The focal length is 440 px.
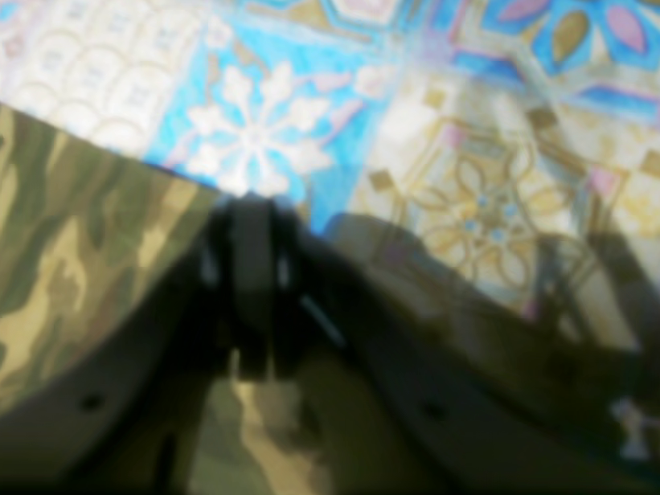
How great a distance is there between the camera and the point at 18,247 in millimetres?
177

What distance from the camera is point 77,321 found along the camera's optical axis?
16.3cm

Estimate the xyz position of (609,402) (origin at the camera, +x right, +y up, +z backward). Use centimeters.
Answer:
(7.6, -4.3, -13.4)

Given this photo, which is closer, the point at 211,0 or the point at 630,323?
the point at 630,323

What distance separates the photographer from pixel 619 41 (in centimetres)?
14.9

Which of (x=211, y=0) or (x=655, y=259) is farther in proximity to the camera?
(x=211, y=0)

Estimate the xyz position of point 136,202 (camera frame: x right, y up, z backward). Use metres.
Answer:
(-0.079, 0.018, -0.169)

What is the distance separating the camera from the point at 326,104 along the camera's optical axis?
0.532ft

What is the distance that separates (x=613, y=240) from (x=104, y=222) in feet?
0.58

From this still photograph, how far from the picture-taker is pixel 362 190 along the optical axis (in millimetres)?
155

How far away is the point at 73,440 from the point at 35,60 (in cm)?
21.5

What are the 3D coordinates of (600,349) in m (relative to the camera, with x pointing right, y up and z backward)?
(0.075, -0.029, -0.137)

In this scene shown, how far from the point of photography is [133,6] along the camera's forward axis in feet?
0.61

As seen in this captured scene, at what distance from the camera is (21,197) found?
7.17 inches

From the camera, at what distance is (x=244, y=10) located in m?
0.17

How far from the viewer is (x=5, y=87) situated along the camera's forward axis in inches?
7.62

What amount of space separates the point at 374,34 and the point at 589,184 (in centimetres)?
8.6

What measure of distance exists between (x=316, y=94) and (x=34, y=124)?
0.13 meters

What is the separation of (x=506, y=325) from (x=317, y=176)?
7.6cm
